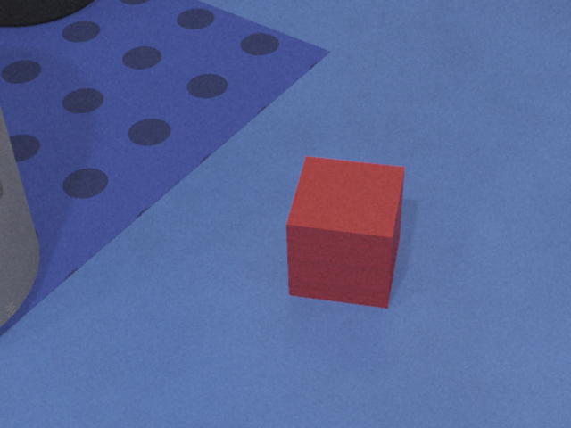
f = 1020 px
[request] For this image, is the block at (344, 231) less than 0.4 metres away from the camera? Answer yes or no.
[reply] yes
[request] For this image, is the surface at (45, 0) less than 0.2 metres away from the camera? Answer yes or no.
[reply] no
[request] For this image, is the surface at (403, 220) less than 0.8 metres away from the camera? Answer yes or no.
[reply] yes
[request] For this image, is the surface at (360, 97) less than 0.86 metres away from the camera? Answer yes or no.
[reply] yes
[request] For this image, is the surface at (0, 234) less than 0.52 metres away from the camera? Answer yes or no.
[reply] yes
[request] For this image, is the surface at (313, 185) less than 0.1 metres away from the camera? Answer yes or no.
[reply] no
